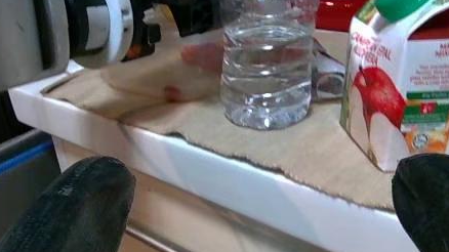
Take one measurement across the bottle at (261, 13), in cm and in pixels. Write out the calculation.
Physical size ≈ 5.7 cm
Edges: (221, 13), (315, 13)
Size in pixels = 315 − 221 = 94 px
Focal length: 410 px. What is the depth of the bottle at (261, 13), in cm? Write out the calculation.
Distance = focal length × physical size ÷ size in pixels = 410 × 5.7 ÷ 94 = 24.9 cm
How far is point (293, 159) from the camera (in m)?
0.236
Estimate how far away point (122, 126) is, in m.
0.295
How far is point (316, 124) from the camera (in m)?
0.274
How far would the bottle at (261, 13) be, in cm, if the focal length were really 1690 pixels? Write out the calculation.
Distance = focal length × physical size ÷ size in pixels = 1690 × 5.7 ÷ 94 = 102.5 cm
